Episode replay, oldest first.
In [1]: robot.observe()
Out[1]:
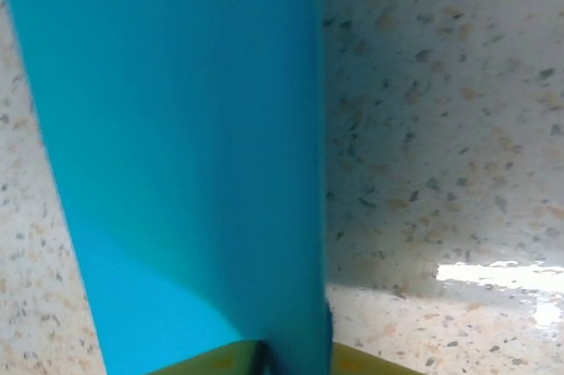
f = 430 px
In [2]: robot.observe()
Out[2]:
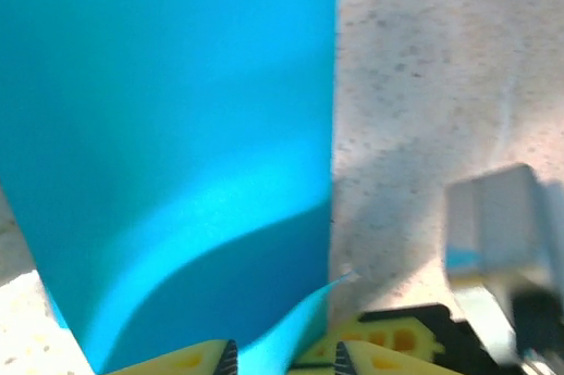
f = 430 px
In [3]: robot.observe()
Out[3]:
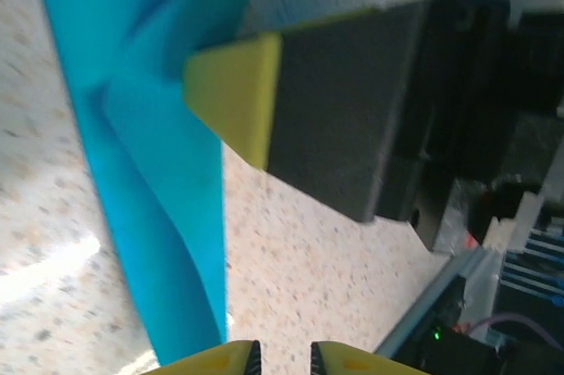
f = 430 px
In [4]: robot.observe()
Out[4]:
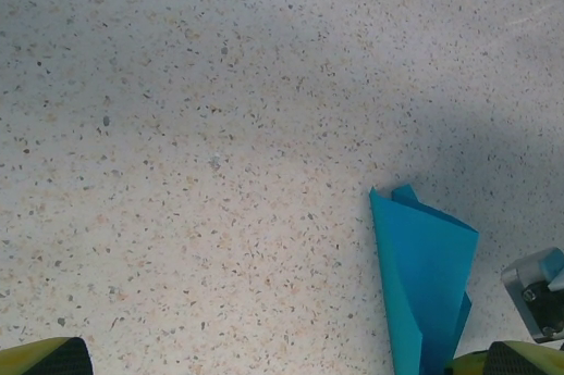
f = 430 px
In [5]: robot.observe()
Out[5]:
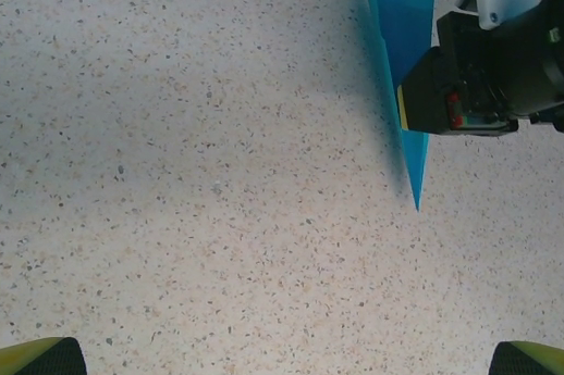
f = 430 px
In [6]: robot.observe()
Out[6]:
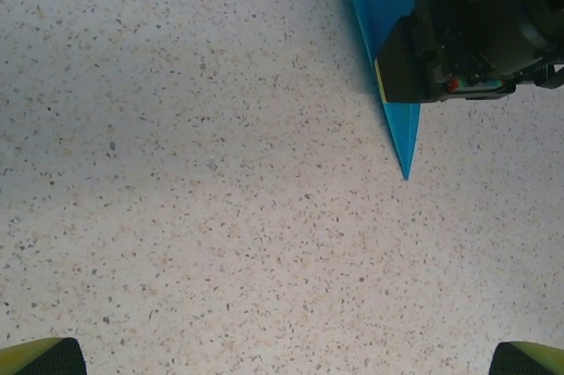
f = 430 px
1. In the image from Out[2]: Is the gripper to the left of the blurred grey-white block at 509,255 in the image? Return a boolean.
True
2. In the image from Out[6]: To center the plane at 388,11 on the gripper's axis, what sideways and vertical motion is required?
8.4 centimeters right, 5.8 centimeters up.
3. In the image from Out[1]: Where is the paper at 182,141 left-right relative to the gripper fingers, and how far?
2.5 centimeters left.
